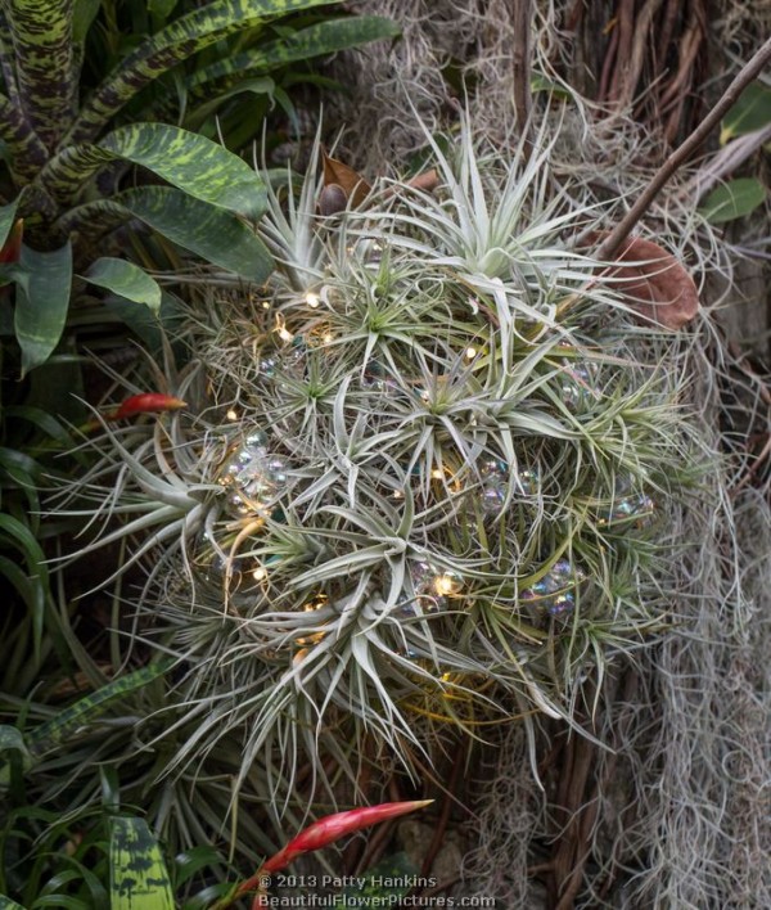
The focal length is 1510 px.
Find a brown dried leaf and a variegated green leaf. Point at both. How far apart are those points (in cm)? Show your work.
Brown dried leaf: pixel (653, 282), depth ≈ 142.4 cm
Variegated green leaf: pixel (166, 162), depth ≈ 135.9 cm
Gap across the image ≈ 46.1 cm
Depth gap = 142.4 - 135.9 = 6.5 cm
Total distance = √(gap across the image² + depth gap²) = √(46.1² + 6.5²) = 46.6 cm
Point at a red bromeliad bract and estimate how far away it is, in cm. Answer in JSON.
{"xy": [327, 836], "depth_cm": 123.7}
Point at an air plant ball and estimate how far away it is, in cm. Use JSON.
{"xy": [416, 465], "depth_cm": 125.4}
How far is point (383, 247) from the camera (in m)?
1.316
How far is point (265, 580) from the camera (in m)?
1.259
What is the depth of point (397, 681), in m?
1.278
